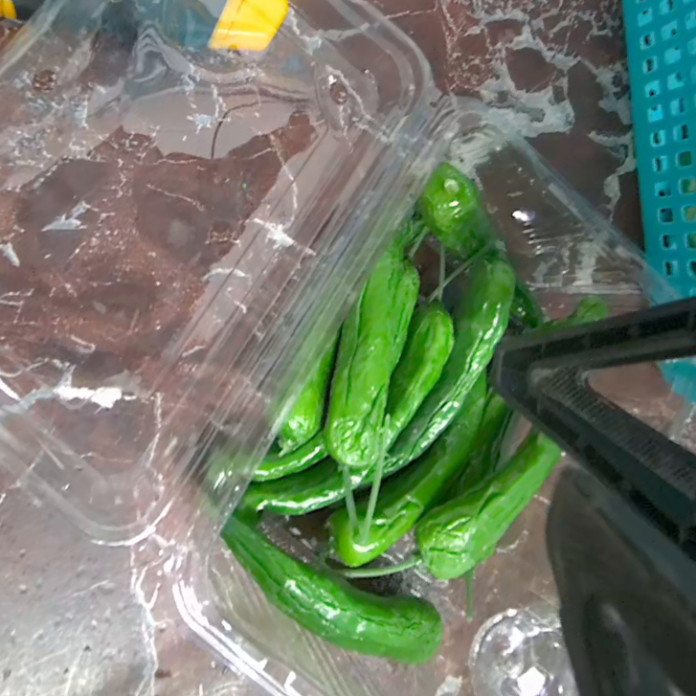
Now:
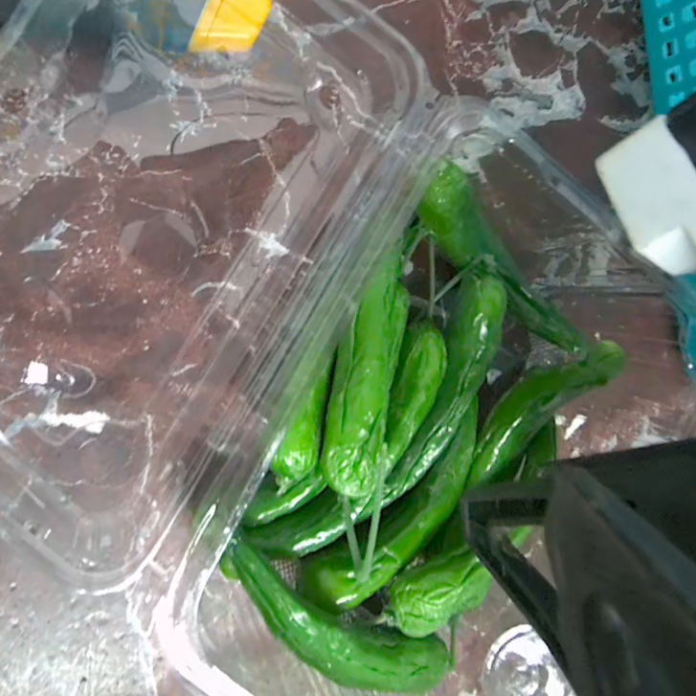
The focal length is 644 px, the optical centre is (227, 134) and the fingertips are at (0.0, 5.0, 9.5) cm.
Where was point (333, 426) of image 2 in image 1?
[337, 398]
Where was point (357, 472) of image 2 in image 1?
[359, 443]
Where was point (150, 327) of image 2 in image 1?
[162, 308]
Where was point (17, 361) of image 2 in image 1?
[34, 334]
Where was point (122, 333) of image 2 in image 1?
[135, 313]
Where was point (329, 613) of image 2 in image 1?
[329, 570]
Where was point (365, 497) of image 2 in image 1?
[366, 467]
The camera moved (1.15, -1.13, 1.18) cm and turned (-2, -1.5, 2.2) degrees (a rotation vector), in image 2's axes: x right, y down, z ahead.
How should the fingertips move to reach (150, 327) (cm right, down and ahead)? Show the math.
In image 1: (162, 308)
Lens distortion: small
Without the rotation = (162, 308) rotated by (2, 1.5, -2.2) degrees = (186, 286)
Parallax in y = 286 - 327 = -41 px
Pixels from centre = 286 - 134 = 152 px
Depth = (focal length * move down - pixels from centre * move ahead) / parallax = (644 * (-1.13) - 152 * 1.18) / (-41) = (-727.72 - 179.36) / (-41) = -907.08 / (-41) = 22.1 cm
Right of the camera ~ -2.6 cm
Down from the camera ~ 6.2 cm
From the fingertips = (right, down, depth) - fingertips = (-2.6, 6.2, 22.1) - (0.0, 5.0, 9.5) = (-2.6, 1.2, 12.6) cm
Is that point where the fingertips would close? no
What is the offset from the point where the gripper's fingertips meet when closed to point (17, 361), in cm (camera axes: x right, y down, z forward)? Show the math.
In image 1: (34, 334)
Lens distortion: small
Without the rotation = (34, 334) rotated by (2, 1.5, -2.2) degrees = (61, 315)
Parallax in y = 315 - 361 = -46 px
Pixels from centre = 315 - 134 = 181 px
Depth = (focal length * move down - pixels from centre * move ahead) / parallax = (644 * (-1.13) - 181 * 1.18) / (-46) = (-727.72 - 213.58) / (-46) = -941.3 / (-46) = 20.5 cm
Right of the camera ~ -6.7 cm
Down from the camera ~ 6.7 cm
From the fingertips = (right, down, depth) - fingertips = (-6.7, 6.7, 20.5) - (0.0, 5.0, 9.5) = (-6.7, 1.7, 11.0) cm
Is that point where the fingertips would close? no
